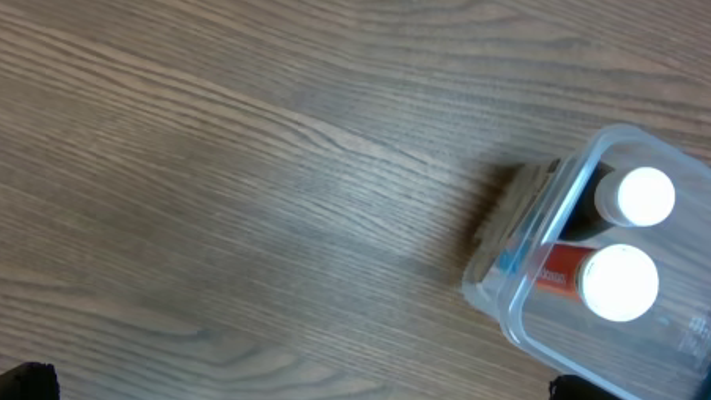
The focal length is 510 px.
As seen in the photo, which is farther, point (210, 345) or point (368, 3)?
point (368, 3)

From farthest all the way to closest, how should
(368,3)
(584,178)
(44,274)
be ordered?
1. (368,3)
2. (44,274)
3. (584,178)

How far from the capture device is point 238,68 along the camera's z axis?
348mm

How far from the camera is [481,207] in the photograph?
1.232 feet

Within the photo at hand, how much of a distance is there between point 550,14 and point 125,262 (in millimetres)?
348

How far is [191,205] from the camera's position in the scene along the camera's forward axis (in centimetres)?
34.1

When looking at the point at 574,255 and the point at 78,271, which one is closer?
the point at 574,255

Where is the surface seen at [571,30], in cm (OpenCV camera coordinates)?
(15.4, -12.2, 38.9)

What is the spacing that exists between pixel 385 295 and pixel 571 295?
14.0 centimetres

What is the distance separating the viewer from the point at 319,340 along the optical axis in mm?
354

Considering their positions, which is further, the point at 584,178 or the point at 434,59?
the point at 434,59

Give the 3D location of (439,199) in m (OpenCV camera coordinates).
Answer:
(0.058, 0.000, 0.370)

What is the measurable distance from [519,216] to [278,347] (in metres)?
0.180

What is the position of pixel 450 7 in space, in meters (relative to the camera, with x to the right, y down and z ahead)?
(0.066, -0.136, 0.374)

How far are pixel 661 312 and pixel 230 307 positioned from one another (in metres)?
0.314

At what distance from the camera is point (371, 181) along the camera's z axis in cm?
36.2

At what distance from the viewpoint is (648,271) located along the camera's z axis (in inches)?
9.39

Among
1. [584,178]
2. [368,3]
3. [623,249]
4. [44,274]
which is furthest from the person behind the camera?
[368,3]

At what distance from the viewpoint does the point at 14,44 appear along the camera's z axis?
0.322 m

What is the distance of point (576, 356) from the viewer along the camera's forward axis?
0.386 meters

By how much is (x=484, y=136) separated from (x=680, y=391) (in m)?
0.240

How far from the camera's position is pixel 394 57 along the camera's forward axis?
1.202ft

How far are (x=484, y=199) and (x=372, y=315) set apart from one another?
0.115 m
